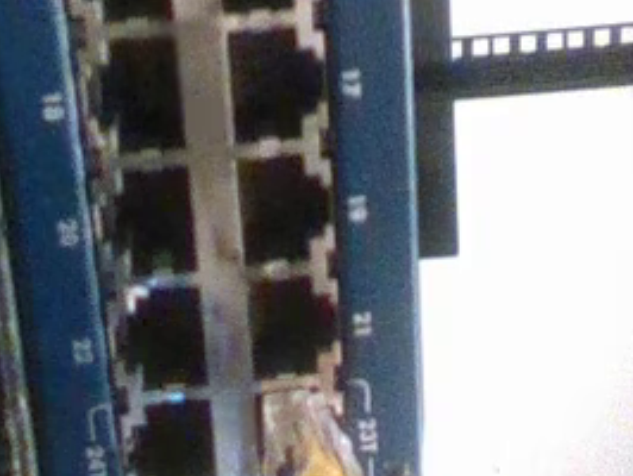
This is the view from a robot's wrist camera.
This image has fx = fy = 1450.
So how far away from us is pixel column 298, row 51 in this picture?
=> 0.151 meters
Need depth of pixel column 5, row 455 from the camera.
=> 0.153 meters
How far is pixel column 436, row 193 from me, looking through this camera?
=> 2.948 meters
